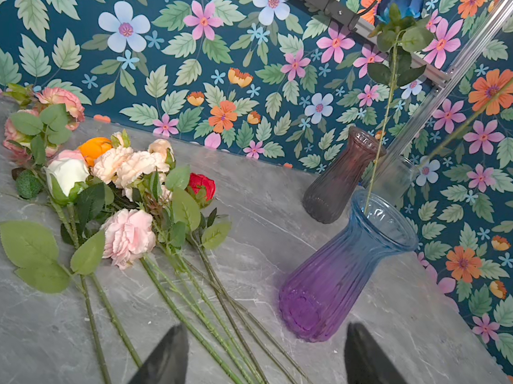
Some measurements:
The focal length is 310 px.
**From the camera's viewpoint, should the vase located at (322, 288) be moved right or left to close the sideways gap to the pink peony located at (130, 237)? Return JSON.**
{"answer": "left"}

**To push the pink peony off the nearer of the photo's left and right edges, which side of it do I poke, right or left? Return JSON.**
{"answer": "right"}

